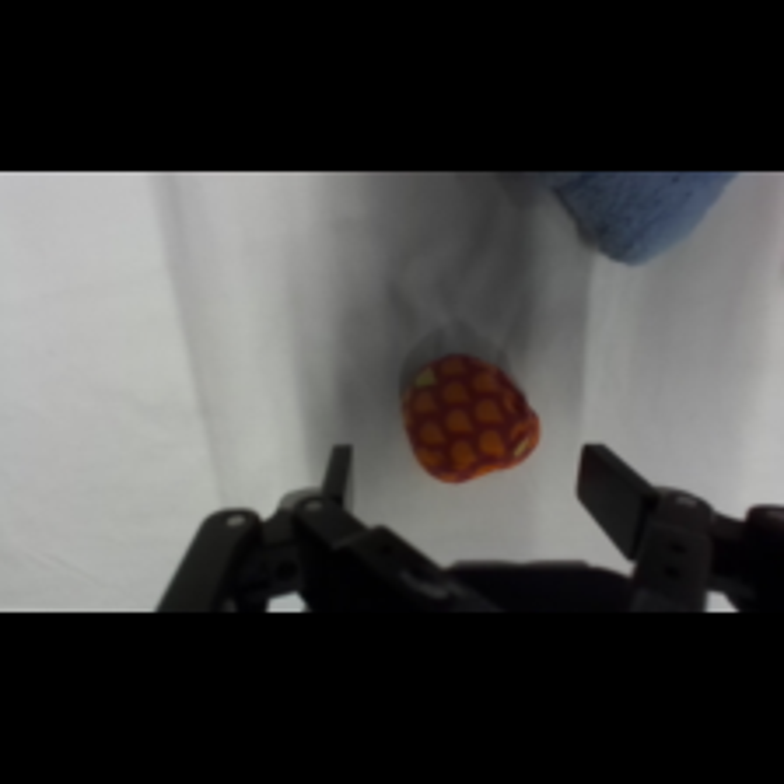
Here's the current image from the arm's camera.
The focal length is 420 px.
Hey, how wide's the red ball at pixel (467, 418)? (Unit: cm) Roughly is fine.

6 centimetres

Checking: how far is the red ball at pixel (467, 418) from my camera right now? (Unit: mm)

200 millimetres

